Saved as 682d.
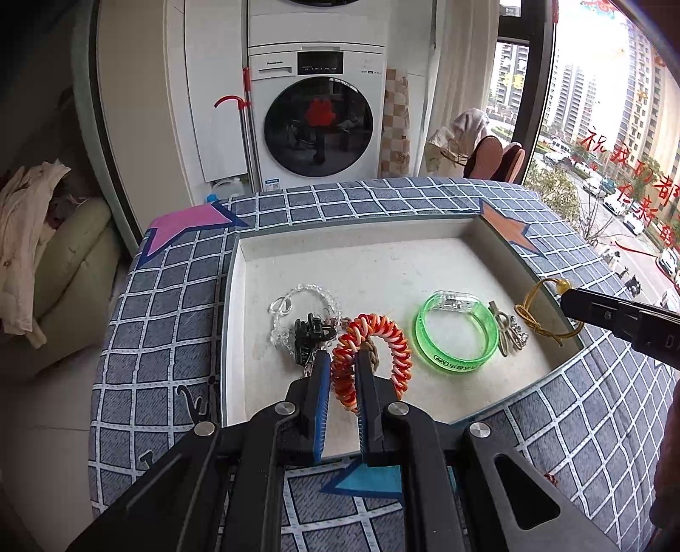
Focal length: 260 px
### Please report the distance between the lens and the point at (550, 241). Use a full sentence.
Relative to the camera, the point at (550, 241) sits at a depth of 332 mm.

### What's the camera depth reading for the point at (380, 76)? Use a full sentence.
Judging by eye, the point at (380, 76) is 888 mm from the camera.

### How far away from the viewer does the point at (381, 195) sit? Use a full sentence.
Looking through the camera, the point at (381, 195) is about 380 mm away.

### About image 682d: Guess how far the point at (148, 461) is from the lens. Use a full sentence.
The estimated depth of the point at (148, 461) from the camera is 126 mm.

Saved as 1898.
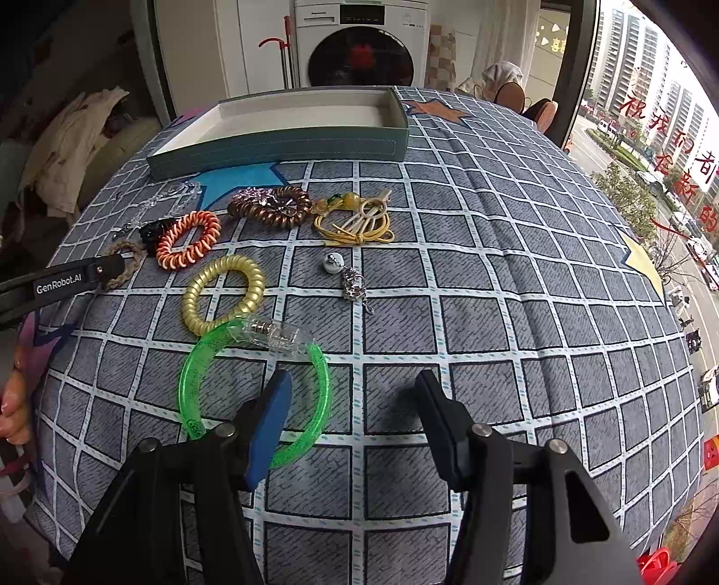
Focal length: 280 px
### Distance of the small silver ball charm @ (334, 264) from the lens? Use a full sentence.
Looking through the camera, the small silver ball charm @ (334, 264) is about 160 mm away.

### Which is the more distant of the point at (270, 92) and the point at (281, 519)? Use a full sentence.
Of the point at (270, 92) and the point at (281, 519), the more distant from the viewpoint is the point at (270, 92).

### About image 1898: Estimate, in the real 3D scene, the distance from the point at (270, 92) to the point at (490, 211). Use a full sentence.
distance from the point at (270, 92) to the point at (490, 211) is roughly 387 mm

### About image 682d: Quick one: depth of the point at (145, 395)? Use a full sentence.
The estimated depth of the point at (145, 395) from the camera is 164 mm.

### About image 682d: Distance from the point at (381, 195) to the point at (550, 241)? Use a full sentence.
The segment joining the point at (550, 241) and the point at (381, 195) has a length of 299 mm.

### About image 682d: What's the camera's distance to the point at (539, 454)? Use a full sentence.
The point at (539, 454) lies at roughly 133 mm from the camera.

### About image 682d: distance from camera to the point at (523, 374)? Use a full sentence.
Measured from the camera, the point at (523, 374) is 183 mm away.

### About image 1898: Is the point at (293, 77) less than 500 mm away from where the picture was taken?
No.

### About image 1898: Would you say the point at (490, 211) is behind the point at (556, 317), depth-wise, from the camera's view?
Yes.

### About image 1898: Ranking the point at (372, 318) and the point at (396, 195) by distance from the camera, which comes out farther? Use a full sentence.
Given the point at (372, 318) and the point at (396, 195), the farther one from the lens is the point at (396, 195).

